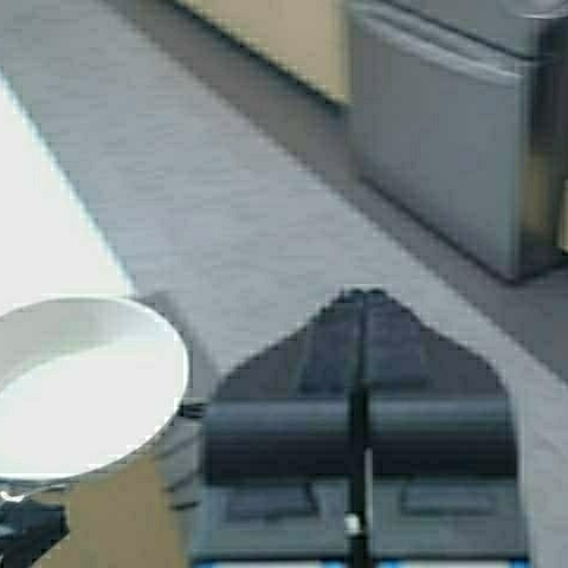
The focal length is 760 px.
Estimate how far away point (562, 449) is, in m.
1.53
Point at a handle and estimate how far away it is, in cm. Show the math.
Location: (414, 36)
Endpoints: (428, 60), (441, 30)
Span in the image = √((441 - 428)² + (60 - 30)²) = 33 px
Real span ≈ 8.0 cm
Depth = focal length · real span / span in the image = 760 · 8.0 / 33 = 184.2 cm
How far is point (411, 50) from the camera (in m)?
1.89
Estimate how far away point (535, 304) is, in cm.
192.2
